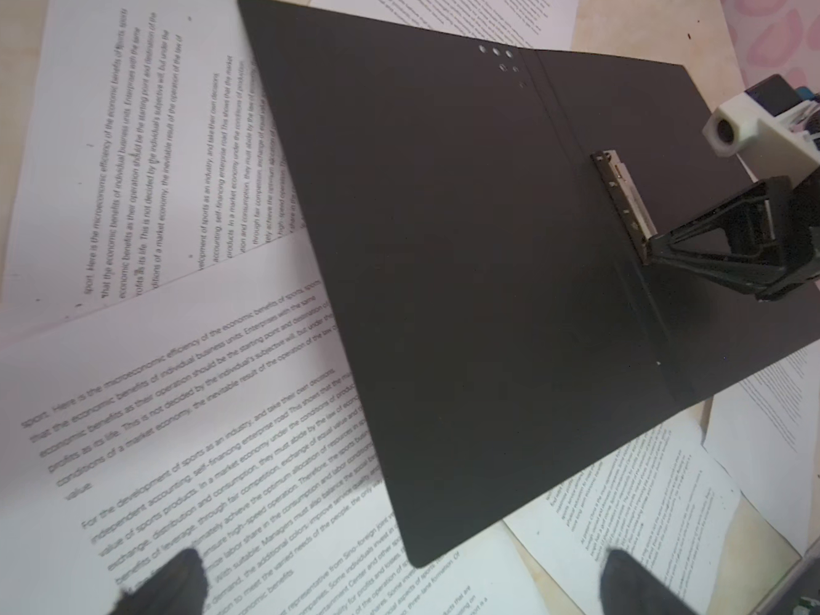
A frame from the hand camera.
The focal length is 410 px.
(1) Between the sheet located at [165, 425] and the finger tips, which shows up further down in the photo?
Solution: The finger tips
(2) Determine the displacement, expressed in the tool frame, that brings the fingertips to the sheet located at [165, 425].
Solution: Left: 4.1 inches, down: 1.2 inches, forward: 3.7 inches
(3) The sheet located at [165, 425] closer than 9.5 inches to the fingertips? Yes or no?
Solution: Yes
